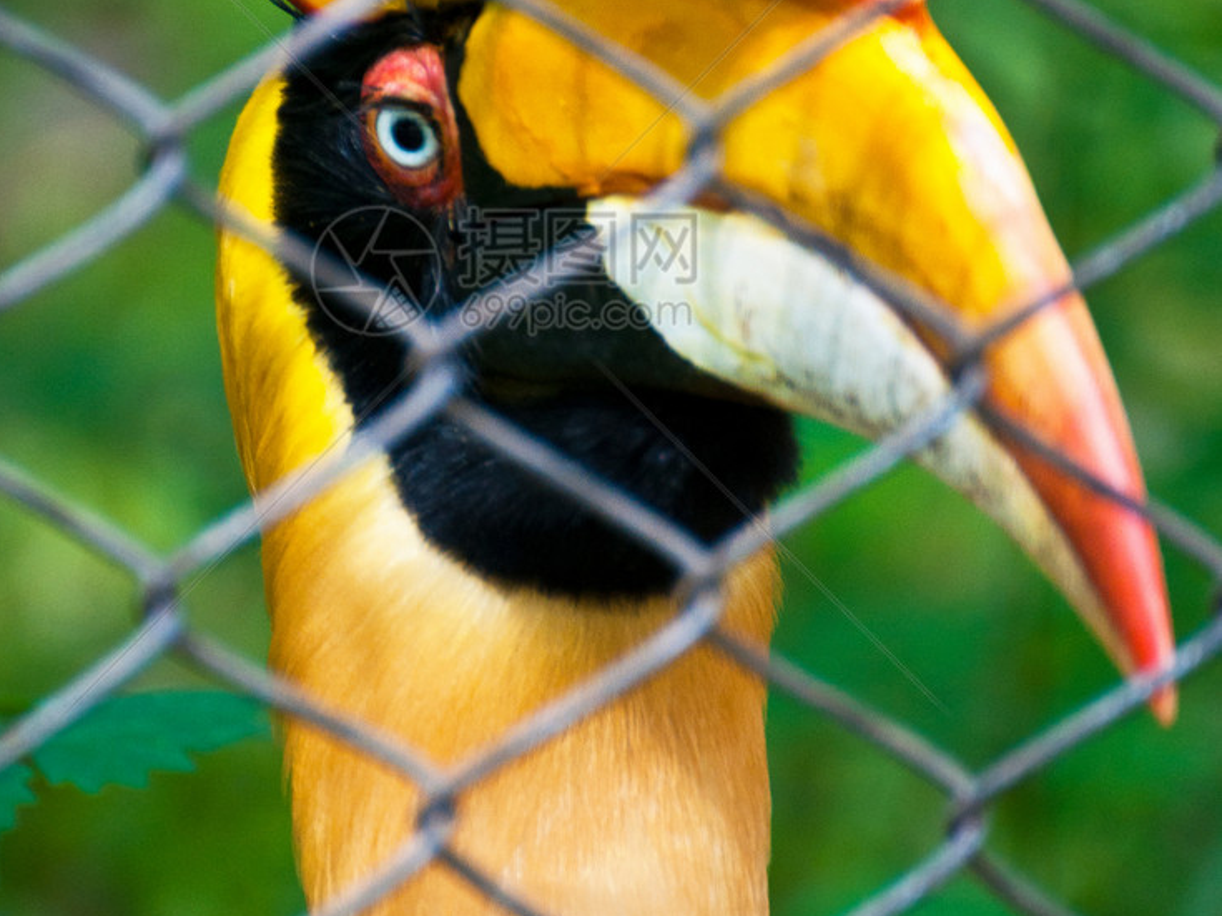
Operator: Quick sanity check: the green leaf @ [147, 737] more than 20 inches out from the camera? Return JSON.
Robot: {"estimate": true}
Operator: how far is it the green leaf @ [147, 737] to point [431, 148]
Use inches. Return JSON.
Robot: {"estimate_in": 5.6}
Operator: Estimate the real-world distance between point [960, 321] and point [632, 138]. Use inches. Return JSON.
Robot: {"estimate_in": 4.2}
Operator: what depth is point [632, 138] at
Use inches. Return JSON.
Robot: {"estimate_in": 24.5}
